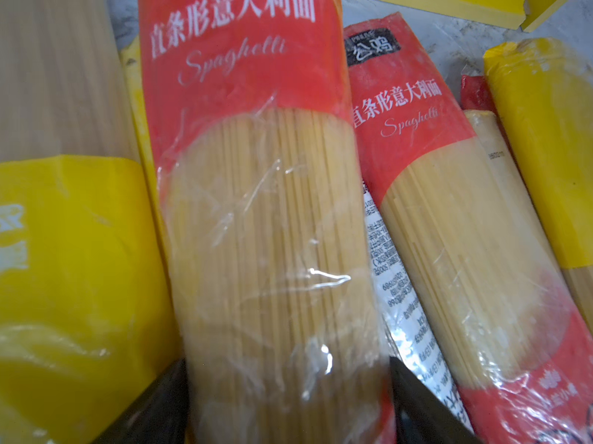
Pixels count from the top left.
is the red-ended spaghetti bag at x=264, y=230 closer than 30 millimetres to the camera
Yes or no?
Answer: no
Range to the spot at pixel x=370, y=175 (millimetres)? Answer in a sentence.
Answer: The camera sees the spot at pixel x=370, y=175 at a depth of 142 millimetres.
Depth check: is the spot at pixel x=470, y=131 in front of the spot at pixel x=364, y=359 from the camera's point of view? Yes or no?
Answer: no
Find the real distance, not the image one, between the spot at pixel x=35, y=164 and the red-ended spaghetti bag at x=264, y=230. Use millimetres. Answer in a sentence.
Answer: From the spot at pixel x=35, y=164 to the red-ended spaghetti bag at x=264, y=230 it is 86 millimetres.
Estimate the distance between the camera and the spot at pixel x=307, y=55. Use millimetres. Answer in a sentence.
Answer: In camera coordinates, the spot at pixel x=307, y=55 has a depth of 85 millimetres.
